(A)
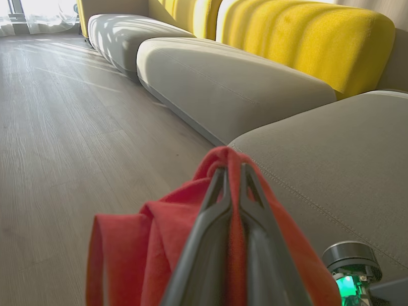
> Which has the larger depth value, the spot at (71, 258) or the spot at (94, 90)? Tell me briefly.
The spot at (94, 90) lies farther out.
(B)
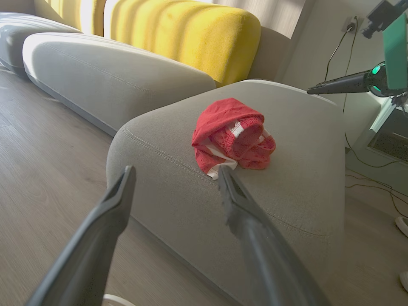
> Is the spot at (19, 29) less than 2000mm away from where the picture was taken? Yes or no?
yes
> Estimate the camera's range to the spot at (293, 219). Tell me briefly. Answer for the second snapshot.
376mm.
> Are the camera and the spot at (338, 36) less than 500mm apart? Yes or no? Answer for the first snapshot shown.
no
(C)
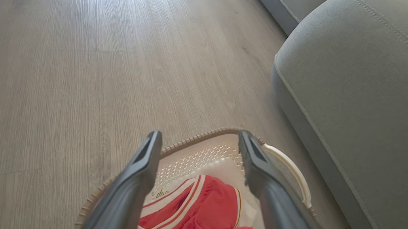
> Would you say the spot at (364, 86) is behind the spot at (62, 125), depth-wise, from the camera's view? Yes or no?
no
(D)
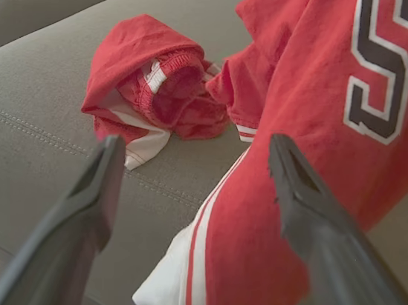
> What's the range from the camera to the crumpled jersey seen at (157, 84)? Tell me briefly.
Maybe 343mm.
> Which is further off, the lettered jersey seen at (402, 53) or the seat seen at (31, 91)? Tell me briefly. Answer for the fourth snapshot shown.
The seat, by depth.
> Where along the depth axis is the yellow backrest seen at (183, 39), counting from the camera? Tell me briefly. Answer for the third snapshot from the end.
The camera is 1168mm from the yellow backrest seen at (183, 39).
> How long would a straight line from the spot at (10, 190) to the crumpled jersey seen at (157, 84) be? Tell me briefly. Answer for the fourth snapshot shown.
They're about 243mm apart.
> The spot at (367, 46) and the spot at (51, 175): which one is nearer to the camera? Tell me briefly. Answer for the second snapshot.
The spot at (51, 175) sits closer.
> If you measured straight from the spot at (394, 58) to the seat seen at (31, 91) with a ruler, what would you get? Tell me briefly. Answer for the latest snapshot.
Roughly 426mm in a straight line.
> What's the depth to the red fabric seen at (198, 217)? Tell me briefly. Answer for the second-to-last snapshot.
It's 283mm away.
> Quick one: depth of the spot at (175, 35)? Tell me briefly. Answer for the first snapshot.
Its depth is about 1762mm.
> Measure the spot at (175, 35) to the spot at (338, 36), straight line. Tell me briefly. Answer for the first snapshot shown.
They're about 1142mm apart.
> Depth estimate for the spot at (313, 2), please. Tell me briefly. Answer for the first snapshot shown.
Maybe 1203mm.
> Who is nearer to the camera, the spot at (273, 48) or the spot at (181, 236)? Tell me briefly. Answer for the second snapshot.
It looks like the spot at (181, 236) is nearer.
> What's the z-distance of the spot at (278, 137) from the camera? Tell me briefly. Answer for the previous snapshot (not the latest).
The depth is 543mm.
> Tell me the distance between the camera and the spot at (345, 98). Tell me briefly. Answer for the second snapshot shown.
Looks like 1262mm.
